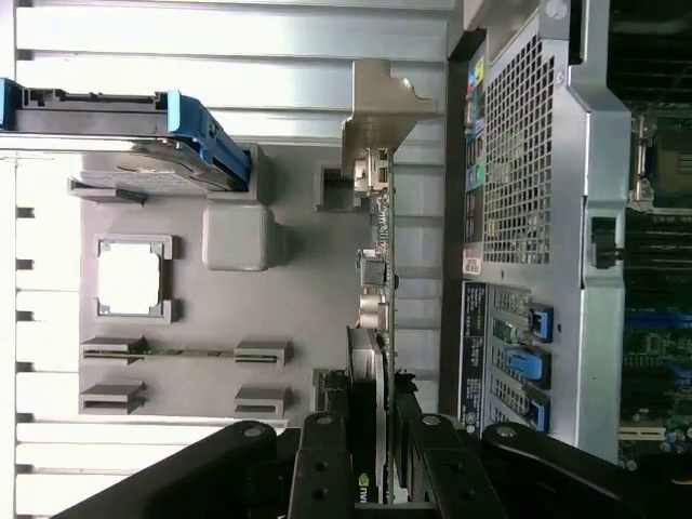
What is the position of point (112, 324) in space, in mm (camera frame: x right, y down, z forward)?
(-176, 46, 321)

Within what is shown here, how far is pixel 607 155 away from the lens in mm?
160

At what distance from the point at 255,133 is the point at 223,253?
17.2 centimetres

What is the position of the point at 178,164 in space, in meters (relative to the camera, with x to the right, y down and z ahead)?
(-0.078, -0.047, 0.200)

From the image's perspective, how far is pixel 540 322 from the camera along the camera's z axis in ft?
0.62

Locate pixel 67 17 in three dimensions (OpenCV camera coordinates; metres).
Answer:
(-0.211, -0.188, 0.320)

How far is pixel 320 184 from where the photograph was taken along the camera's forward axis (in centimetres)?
28.1

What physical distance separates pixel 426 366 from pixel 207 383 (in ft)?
0.56

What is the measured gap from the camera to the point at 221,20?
32.1cm

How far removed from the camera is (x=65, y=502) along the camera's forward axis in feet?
1.09

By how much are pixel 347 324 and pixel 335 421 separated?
0.22m

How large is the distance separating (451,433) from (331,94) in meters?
0.28

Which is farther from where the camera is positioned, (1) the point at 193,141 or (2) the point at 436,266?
(2) the point at 436,266

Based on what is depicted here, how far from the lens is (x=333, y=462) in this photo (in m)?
0.09

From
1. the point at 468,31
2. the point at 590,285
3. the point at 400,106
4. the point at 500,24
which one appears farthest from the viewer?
the point at 468,31

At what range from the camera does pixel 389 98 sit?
0.12 metres

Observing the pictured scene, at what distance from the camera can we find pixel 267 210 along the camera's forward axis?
0.19m

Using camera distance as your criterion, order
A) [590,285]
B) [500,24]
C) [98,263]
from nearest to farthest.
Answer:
[590,285] → [500,24] → [98,263]

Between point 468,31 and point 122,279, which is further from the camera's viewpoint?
point 122,279

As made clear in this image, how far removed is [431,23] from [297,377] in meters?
0.29

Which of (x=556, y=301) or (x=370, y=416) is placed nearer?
(x=370, y=416)

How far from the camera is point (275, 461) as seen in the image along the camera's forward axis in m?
0.10

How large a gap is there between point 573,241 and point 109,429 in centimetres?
35.1
